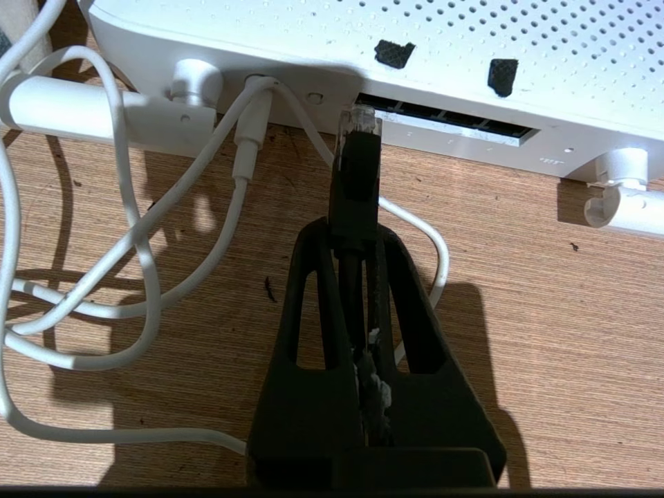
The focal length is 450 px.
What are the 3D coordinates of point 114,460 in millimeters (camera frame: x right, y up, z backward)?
(-60, -59, -119)

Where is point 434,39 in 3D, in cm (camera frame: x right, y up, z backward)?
(2.9, 5.9, -12.7)

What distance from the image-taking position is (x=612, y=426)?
5.87 inches

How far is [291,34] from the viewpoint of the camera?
0.121 meters

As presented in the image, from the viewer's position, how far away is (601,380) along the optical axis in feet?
0.500

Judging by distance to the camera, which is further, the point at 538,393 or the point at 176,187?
the point at 538,393

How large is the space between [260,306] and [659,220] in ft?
0.405

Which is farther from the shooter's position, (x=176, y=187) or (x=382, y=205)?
(x=382, y=205)

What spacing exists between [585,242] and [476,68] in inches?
3.09

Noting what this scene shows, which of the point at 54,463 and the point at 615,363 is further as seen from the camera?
the point at 615,363

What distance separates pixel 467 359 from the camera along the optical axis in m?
0.145

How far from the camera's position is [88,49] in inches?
4.59

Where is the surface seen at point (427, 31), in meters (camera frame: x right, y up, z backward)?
(0.027, 0.061, -0.127)

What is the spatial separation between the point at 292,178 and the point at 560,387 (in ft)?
0.368

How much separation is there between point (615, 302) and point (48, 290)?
0.588ft

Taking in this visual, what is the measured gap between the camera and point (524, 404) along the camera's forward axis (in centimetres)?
14.5

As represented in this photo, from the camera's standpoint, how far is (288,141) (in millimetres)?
153

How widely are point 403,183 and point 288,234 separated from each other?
0.044m

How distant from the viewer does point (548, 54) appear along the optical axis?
0.132 meters

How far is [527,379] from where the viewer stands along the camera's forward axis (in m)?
0.148

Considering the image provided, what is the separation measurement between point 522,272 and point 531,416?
0.047 m
